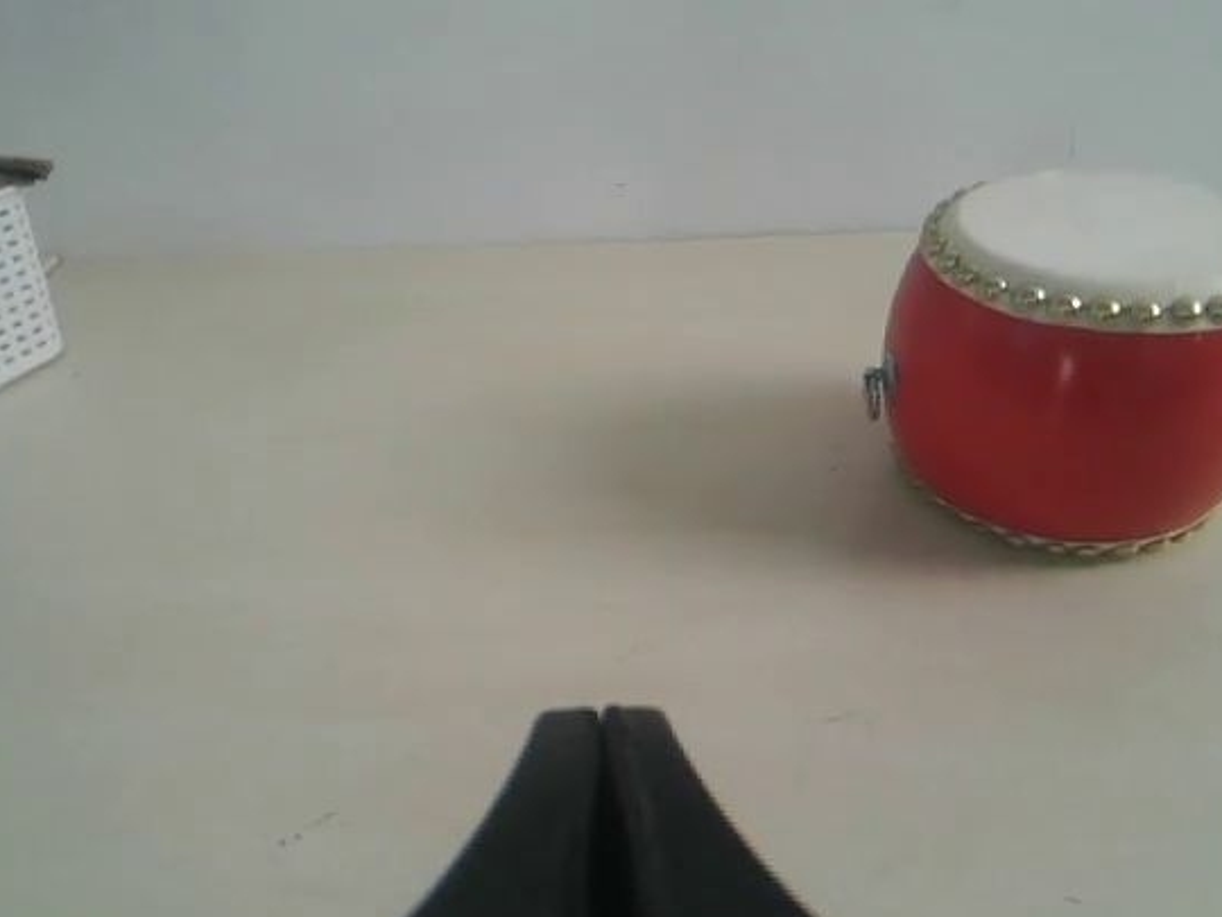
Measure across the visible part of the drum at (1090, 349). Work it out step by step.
Physical size ≈ 14.6 cm
Edges: (1017, 542), (1157, 176)
Apparent size = √((1157 − 1017)² + (542 − 176)²) = 392 px
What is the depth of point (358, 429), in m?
0.51
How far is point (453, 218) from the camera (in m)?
0.67
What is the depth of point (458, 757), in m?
0.35
